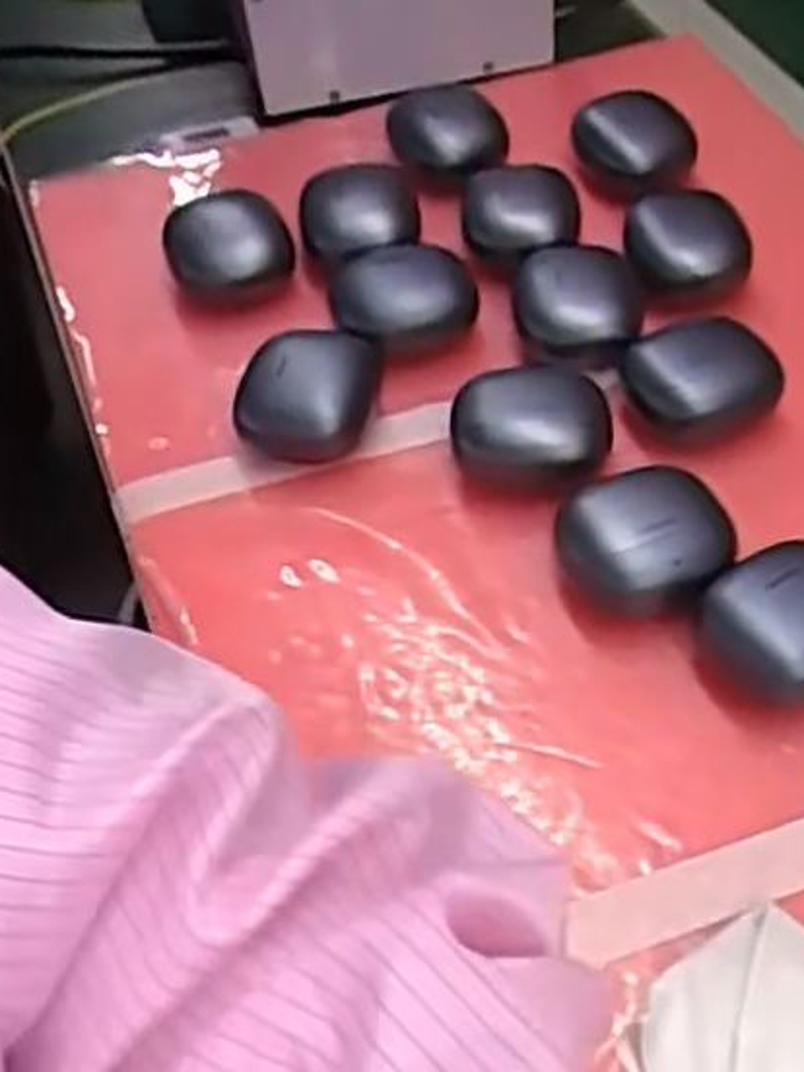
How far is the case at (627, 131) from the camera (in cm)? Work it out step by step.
Endpoints: (570, 137), (696, 137)
True size ≈ 5.7 cm
Size in pixels = 696 − 570 = 126 px
Focal length ≈ 1210 px
Depth = focal length × true size ÷ size in pixels = 1210 × 5.7 ÷ 126 = 54.7 cm
